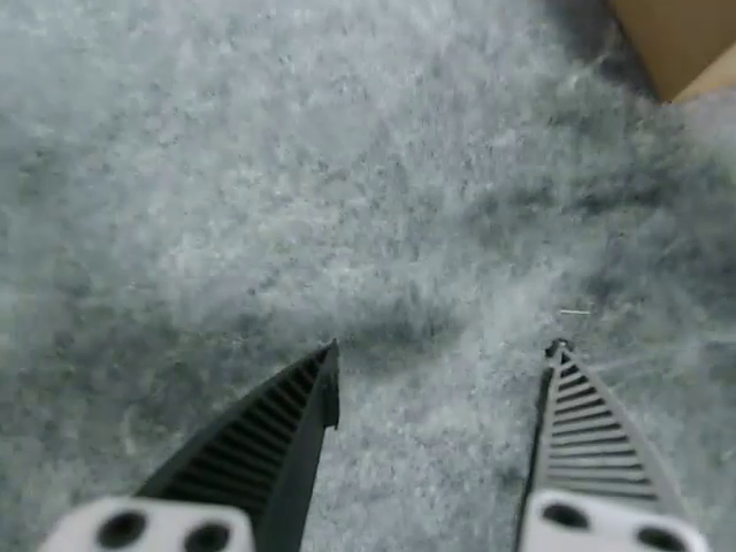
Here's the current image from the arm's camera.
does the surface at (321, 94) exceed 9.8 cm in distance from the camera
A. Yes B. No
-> A
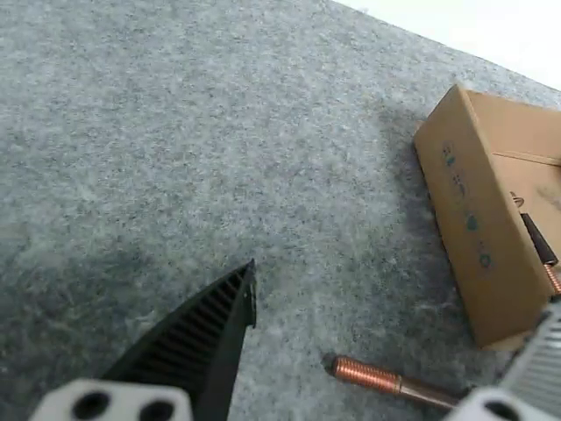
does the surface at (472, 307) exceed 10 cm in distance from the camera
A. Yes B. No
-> A
